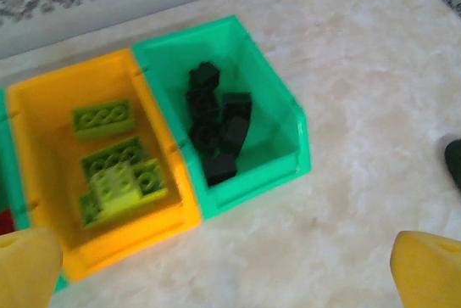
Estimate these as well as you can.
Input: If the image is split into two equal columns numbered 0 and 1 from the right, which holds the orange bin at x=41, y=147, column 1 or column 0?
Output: Column 1
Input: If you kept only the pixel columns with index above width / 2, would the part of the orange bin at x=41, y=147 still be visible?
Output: No
